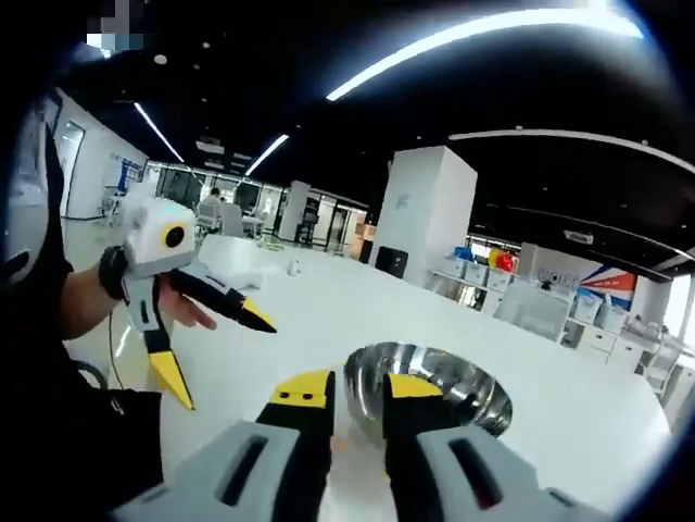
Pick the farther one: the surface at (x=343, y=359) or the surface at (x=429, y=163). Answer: the surface at (x=429, y=163)
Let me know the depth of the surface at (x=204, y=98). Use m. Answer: 2.56 meters
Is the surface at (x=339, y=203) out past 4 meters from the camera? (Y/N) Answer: Y
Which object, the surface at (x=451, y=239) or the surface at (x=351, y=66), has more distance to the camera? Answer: the surface at (x=451, y=239)
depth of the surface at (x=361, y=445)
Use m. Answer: 0.20 meters
